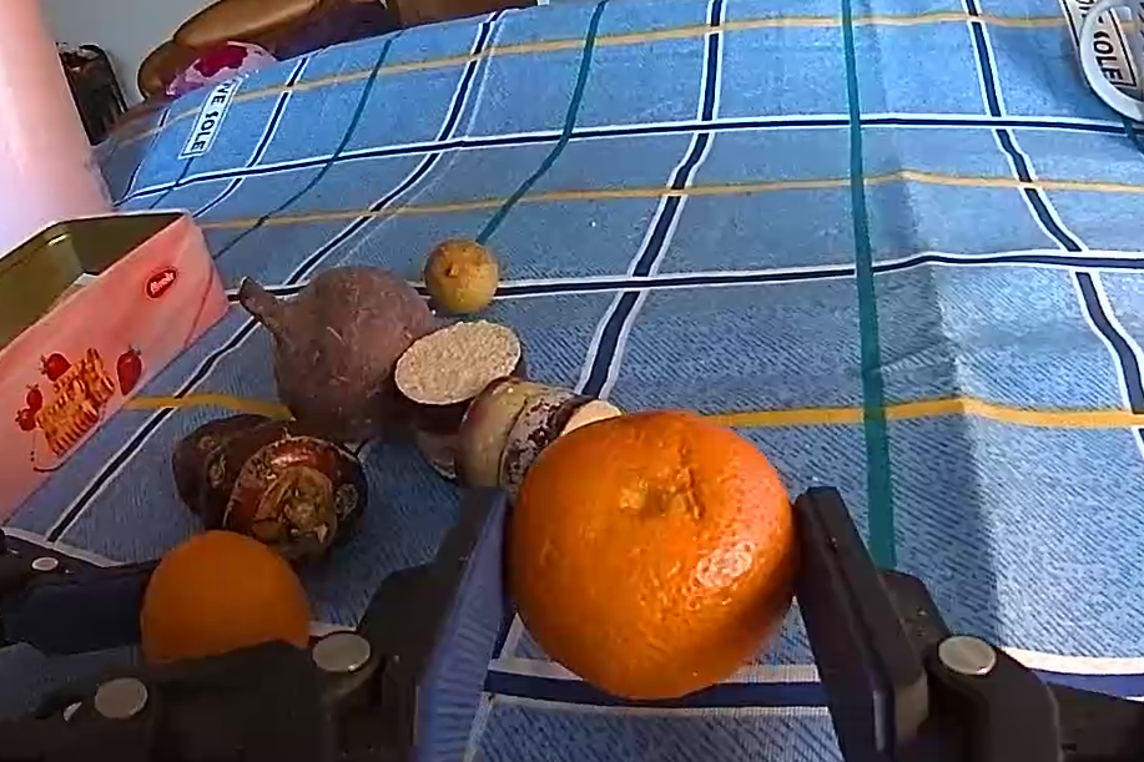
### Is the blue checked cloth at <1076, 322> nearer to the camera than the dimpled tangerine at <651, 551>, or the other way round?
dimpled tangerine

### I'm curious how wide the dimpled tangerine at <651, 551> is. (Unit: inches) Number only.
1.6

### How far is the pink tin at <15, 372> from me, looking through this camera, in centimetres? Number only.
19.8

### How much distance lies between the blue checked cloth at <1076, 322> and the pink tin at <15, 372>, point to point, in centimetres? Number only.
34.9

